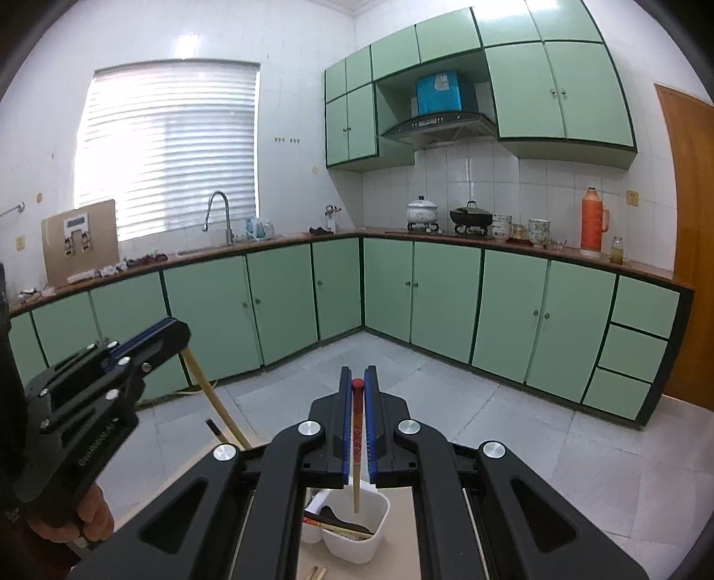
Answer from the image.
Q: Depth-wise, pixel (155,334) or pixel (465,332): which comes first?
A: Pixel (155,334).
Q: Depth-wise, pixel (567,450) or pixel (154,150): which comes first?
A: Pixel (567,450).
Q: Depth-wise, pixel (223,358) or pixel (265,424): which comes first?
A: Pixel (265,424).
Q: Tell me the distance from the viewpoint to pixel (441,274).
A: Around 1.53 m.
